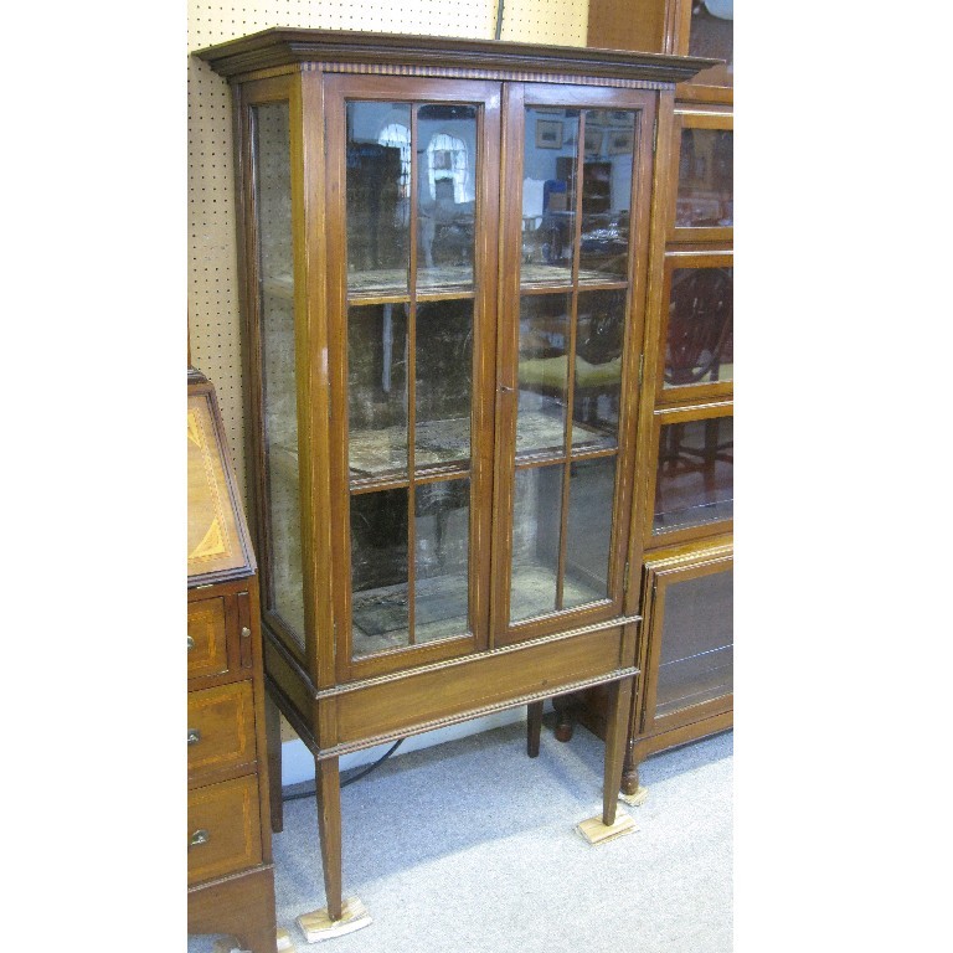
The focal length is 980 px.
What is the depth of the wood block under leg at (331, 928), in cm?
186.3
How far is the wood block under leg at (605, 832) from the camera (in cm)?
215.2
